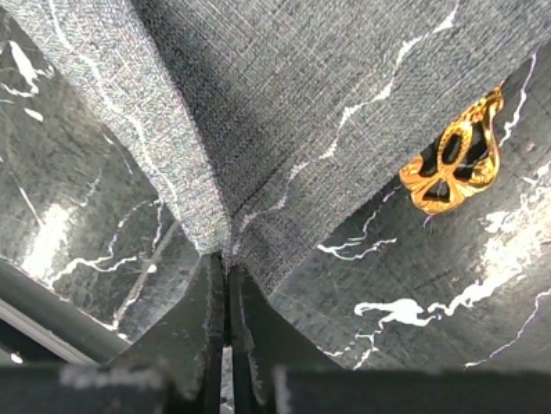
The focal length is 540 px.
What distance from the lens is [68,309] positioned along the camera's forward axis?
0.209 meters

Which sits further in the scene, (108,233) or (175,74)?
(108,233)

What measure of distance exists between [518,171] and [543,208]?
13mm

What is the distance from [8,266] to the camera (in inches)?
8.05

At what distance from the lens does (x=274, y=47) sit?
148 mm

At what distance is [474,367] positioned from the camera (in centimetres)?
17.8

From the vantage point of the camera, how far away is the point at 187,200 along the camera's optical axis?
0.153 metres

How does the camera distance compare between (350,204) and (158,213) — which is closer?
(350,204)

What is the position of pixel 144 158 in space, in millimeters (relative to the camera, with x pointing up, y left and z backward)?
(14, 37, -152)

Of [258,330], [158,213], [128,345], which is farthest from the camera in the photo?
[128,345]

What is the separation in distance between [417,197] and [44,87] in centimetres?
11.9

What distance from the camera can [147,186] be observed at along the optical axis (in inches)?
6.88

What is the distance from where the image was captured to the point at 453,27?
0.136 m

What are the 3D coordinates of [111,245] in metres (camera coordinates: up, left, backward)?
(-0.014, 0.058, -0.188)

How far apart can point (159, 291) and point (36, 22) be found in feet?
0.319

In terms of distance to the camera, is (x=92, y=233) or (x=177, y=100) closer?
(x=177, y=100)

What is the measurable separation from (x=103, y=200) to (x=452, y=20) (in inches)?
4.71

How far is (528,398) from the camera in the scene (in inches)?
1.36

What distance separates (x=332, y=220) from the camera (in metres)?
0.159

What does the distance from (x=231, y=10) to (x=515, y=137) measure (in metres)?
0.082

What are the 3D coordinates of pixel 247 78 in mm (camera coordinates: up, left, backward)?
(36, 8, -152)

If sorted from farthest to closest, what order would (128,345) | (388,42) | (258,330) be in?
(128,345) > (388,42) > (258,330)

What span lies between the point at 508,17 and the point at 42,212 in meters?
0.157
